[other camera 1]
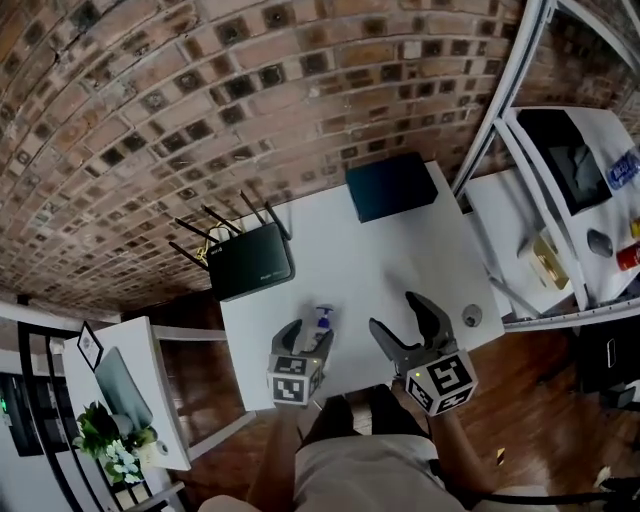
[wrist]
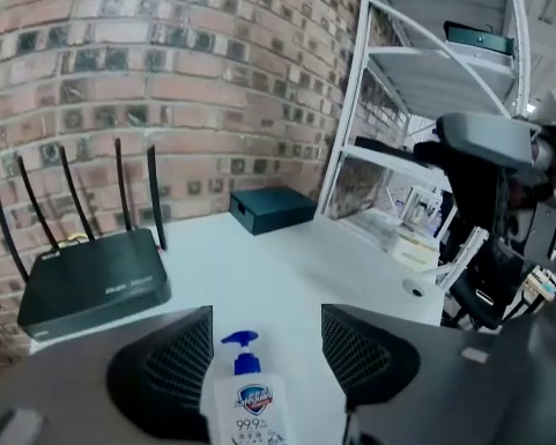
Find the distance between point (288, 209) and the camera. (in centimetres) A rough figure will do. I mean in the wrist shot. 48 centimetres
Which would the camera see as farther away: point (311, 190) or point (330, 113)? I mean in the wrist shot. Point (311, 190)
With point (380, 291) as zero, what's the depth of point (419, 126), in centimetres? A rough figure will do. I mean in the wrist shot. 95 centimetres
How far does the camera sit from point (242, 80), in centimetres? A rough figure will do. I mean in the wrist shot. 36 centimetres
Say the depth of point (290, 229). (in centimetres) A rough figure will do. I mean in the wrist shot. 51 centimetres
